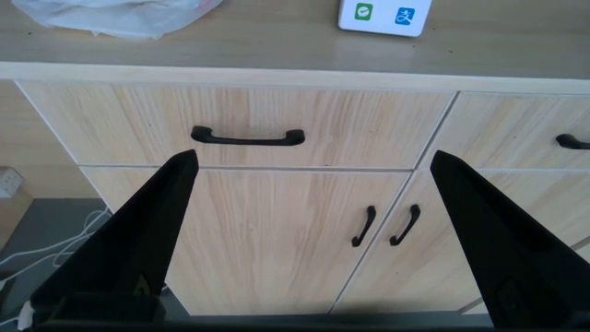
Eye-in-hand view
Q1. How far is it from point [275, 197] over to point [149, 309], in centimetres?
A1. about 36.9 cm

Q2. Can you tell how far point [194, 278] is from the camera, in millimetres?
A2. about 691 mm

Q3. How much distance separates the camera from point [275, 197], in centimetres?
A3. about 43.2 cm

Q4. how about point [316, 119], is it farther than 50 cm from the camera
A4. no

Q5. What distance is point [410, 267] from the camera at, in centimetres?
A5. about 67.7 cm

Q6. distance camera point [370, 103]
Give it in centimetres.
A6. about 30.4 cm

